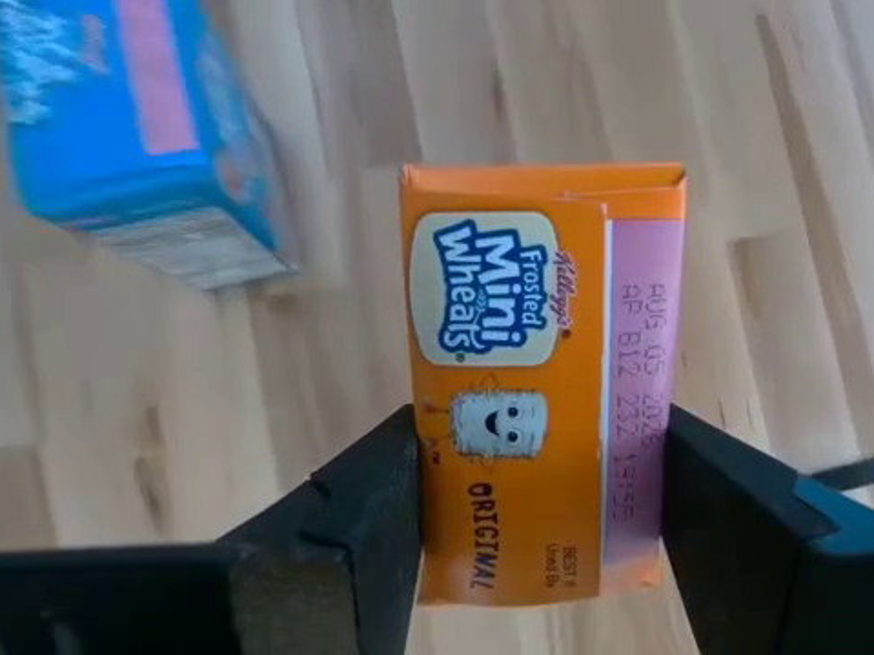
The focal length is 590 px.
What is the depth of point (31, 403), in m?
0.244
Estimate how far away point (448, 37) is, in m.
0.278
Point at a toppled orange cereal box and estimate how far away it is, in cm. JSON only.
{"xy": [543, 244], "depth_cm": 7.7}
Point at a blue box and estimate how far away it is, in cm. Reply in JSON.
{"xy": [139, 146], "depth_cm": 14.0}
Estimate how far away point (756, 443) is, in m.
0.275
